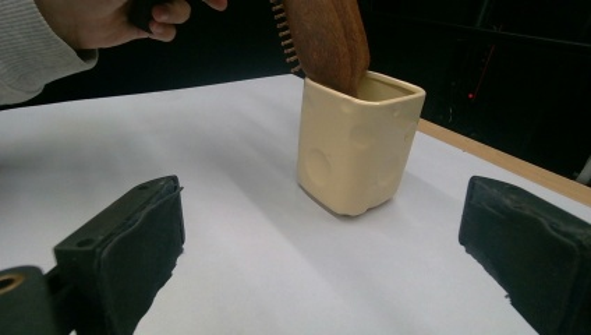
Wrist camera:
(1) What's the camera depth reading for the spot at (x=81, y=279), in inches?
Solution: In camera coordinates, the spot at (x=81, y=279) has a depth of 2.2 inches.
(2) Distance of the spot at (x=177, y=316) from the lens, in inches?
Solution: The spot at (x=177, y=316) sits 7.3 inches from the camera.
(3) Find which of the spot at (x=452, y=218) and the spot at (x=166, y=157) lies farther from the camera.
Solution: Seen from the camera, of the spot at (x=452, y=218) and the spot at (x=166, y=157) the further one is the spot at (x=166, y=157).
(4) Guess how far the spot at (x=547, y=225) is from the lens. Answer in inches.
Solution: From the lens, the spot at (x=547, y=225) is about 2.5 inches away.
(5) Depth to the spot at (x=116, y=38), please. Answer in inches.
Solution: The photo places the spot at (x=116, y=38) at a depth of 10.9 inches.
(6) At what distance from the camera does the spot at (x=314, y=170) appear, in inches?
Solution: In this image, the depth of the spot at (x=314, y=170) is roughly 10.7 inches.
